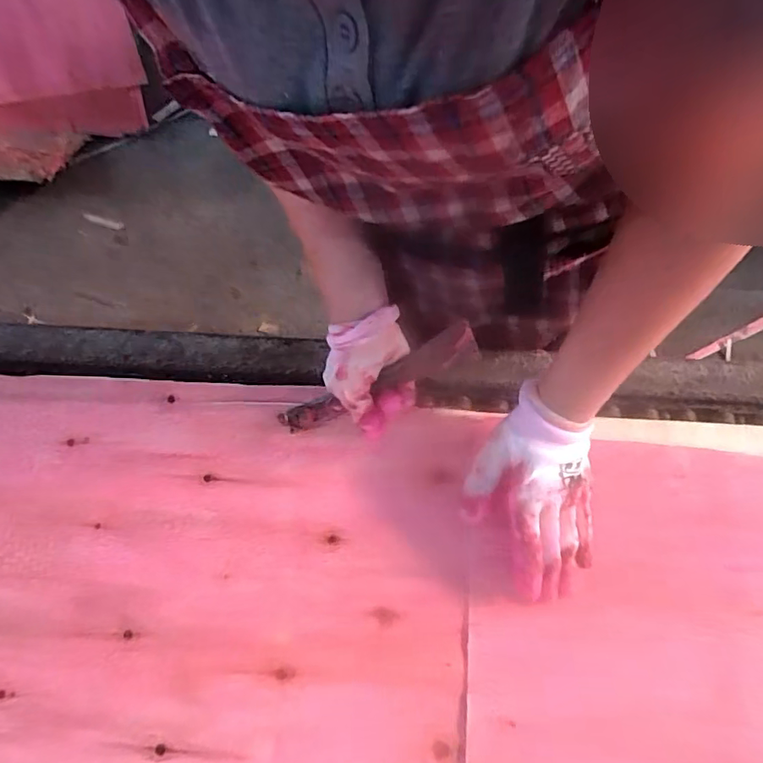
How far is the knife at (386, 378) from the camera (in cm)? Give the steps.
Edge pixels: (289, 431), (473, 335)
True span across the view ≈ 20.3 cm
Span in pixels = √((473 - 289)² + (431 - 335)²) = 208 px
Focal length ≈ 530 px
Depth = focal length × true span / span in pixels = 530 × 20.3 / 208 = 51.7 cm
